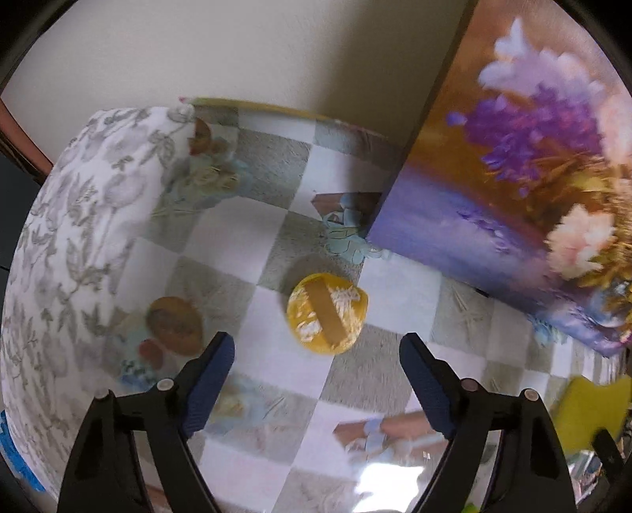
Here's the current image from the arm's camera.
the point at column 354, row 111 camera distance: 0.19 m
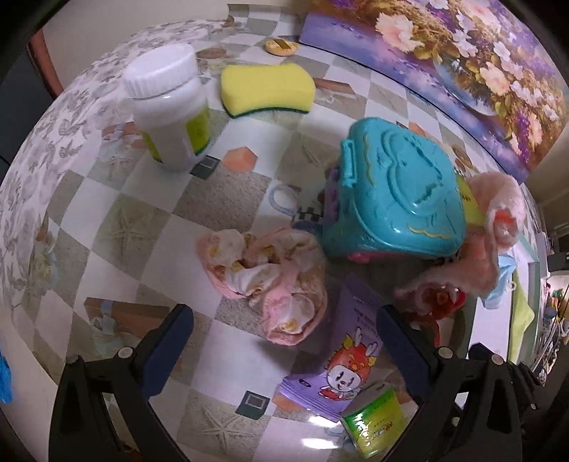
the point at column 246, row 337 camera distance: 0.15 m
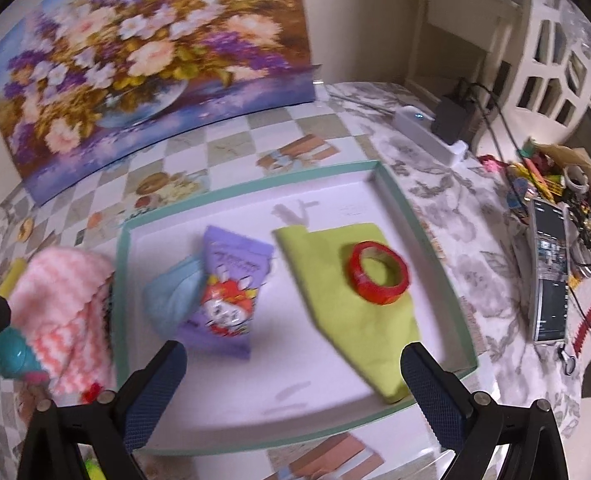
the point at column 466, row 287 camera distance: 0.22 m
